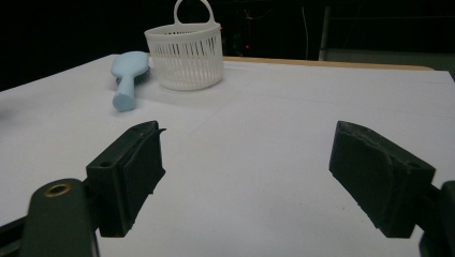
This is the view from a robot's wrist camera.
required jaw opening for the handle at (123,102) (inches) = 1.0
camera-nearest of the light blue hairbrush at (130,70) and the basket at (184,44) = basket
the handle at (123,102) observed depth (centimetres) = 34.8
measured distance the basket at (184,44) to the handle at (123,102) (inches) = 4.9
